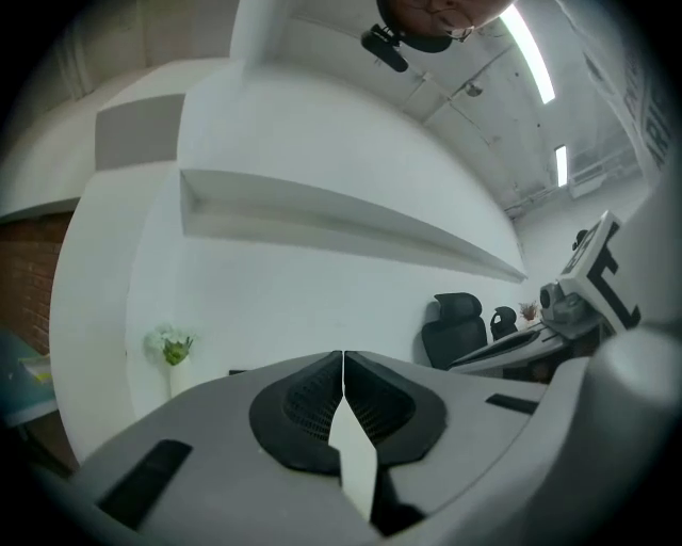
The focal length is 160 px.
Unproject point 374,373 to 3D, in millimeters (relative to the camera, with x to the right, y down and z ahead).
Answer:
(17, 53, 75)

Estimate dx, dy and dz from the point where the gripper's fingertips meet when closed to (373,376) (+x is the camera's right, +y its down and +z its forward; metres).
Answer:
(0.009, 0.002, -0.035)

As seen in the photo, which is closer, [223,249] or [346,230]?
[223,249]

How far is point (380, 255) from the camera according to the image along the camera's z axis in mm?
727

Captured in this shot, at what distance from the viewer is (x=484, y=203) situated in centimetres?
153.8

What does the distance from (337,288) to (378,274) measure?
0.692 ft

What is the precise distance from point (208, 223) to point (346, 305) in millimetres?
581

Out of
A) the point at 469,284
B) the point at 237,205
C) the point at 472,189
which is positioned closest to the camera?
the point at 237,205

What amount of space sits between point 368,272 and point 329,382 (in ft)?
1.973

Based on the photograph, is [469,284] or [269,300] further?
[469,284]

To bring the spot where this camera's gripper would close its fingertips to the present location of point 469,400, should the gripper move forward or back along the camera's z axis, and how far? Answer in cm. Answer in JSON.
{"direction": "back", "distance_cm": 6.6}

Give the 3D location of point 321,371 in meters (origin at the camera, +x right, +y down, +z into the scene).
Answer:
(-0.012, 0.056, 0.081)

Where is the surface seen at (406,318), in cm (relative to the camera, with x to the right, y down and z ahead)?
(29.7, 21.4, 69.5)

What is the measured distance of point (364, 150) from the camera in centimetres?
65.1

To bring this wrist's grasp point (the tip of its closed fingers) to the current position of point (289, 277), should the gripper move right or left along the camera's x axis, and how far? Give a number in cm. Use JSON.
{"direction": "left", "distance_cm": 18.7}

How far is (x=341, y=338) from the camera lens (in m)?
0.548

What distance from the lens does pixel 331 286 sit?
1.928 feet

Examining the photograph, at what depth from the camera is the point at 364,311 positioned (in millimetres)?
617

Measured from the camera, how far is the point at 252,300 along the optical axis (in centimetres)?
45.9

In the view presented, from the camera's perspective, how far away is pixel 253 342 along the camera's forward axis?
1.398ft

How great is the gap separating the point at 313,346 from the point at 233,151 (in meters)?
0.690

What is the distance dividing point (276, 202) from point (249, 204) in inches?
4.06

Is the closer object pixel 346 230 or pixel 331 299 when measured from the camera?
pixel 331 299

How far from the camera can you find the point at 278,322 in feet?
1.564

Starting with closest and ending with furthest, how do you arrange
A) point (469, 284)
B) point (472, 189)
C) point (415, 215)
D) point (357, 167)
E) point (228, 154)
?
point (228, 154)
point (357, 167)
point (415, 215)
point (469, 284)
point (472, 189)

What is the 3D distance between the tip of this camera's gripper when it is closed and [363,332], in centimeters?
51.8

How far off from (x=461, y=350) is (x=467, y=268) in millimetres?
760
